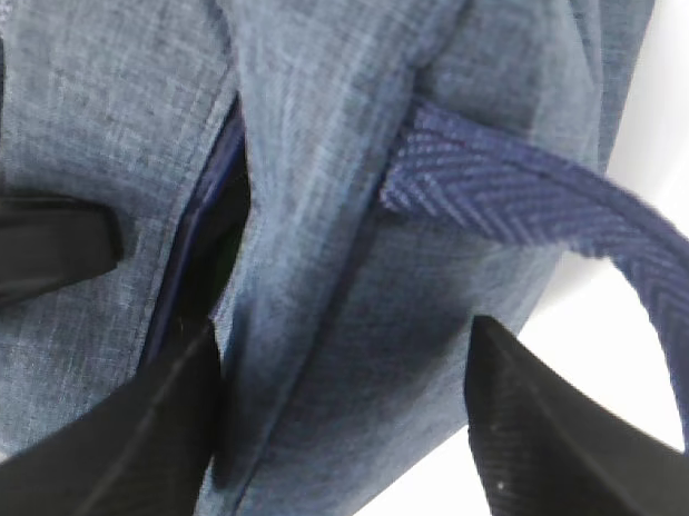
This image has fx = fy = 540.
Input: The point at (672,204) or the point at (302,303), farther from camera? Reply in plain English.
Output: It's the point at (672,204).
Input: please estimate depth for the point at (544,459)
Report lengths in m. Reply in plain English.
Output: Roughly 0.079 m.
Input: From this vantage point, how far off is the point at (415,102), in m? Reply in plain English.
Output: Approximately 0.092 m.
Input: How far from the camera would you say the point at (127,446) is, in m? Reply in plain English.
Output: Close to 0.073 m.
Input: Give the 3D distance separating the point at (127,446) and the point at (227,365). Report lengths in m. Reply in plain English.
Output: Somewhere around 0.041 m.
